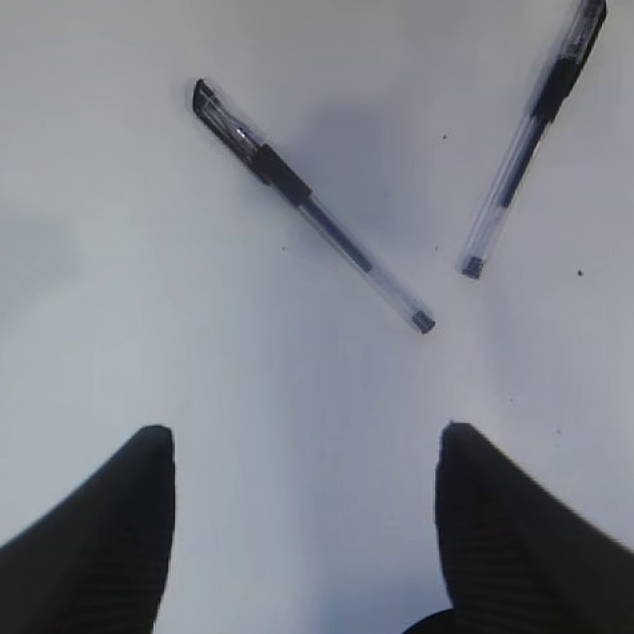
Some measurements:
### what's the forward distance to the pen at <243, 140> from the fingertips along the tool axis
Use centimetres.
Approximately 19.6 cm.

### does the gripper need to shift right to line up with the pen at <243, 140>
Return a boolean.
False

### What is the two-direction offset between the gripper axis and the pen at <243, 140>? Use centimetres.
Left 2.7 cm; up 3.3 cm.

